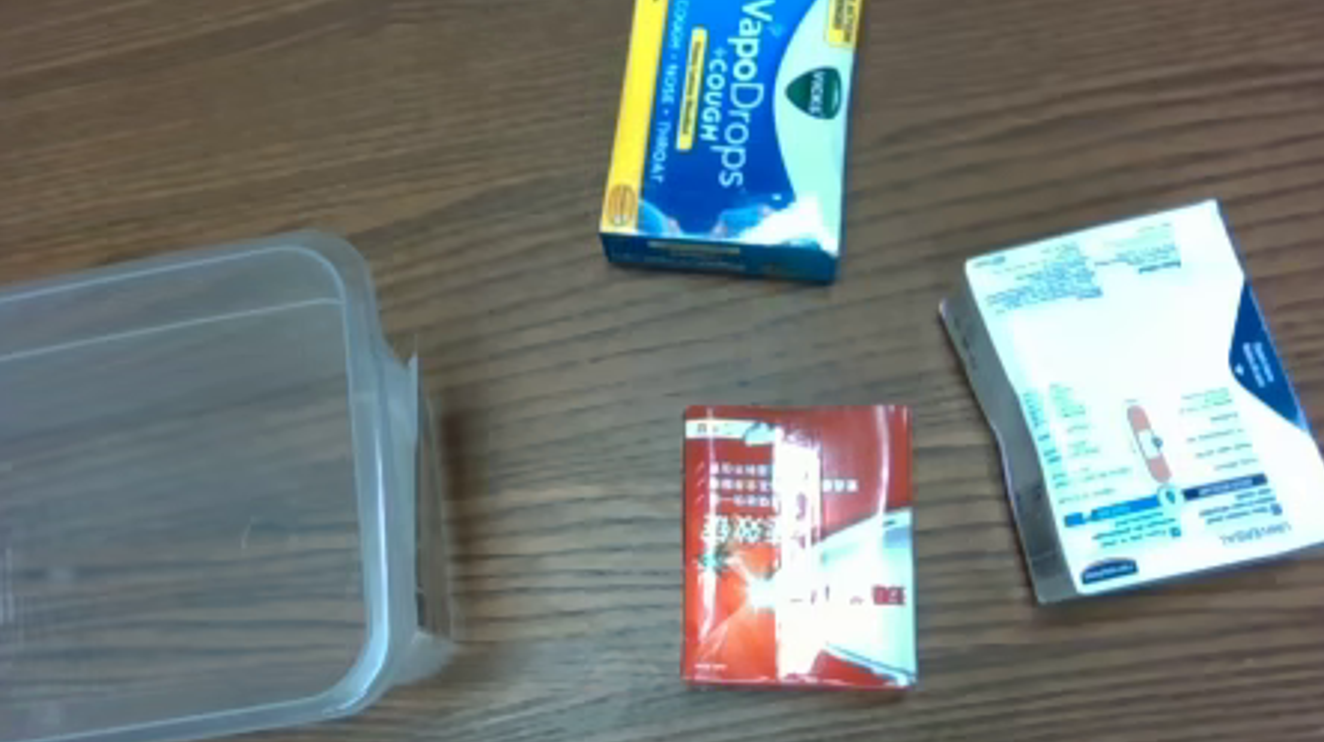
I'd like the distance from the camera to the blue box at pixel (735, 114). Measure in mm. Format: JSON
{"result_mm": 331}
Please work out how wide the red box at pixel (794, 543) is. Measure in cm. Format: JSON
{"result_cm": 6.8}
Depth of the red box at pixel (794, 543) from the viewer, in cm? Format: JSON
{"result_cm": 29.7}
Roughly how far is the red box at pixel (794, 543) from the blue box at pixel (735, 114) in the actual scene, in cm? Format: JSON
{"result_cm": 14.9}
